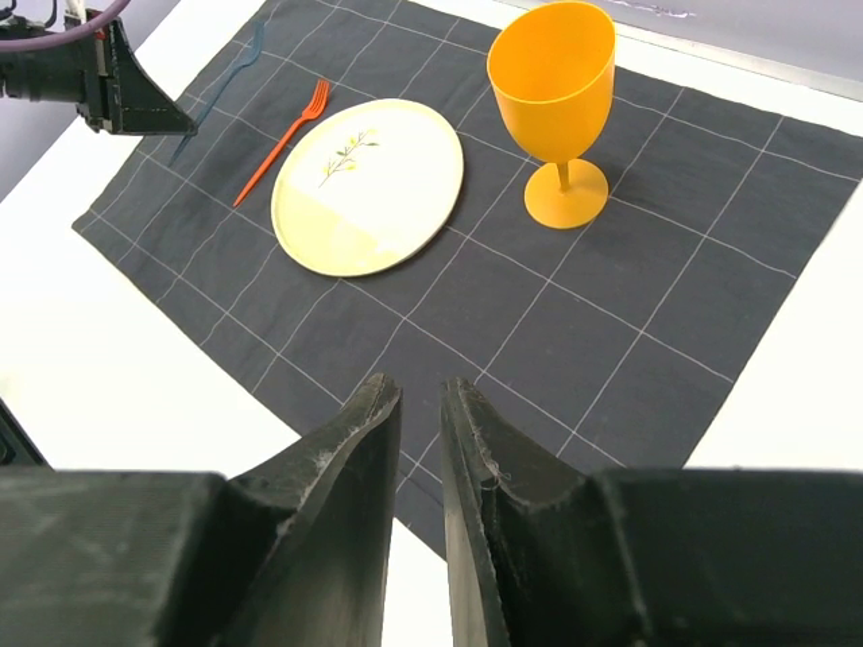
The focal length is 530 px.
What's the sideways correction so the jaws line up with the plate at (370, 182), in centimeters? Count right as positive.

-5.9

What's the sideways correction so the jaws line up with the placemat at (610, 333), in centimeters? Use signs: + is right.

14.9

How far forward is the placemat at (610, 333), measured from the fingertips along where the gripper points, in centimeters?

18.6

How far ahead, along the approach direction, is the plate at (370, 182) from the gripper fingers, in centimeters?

37.8

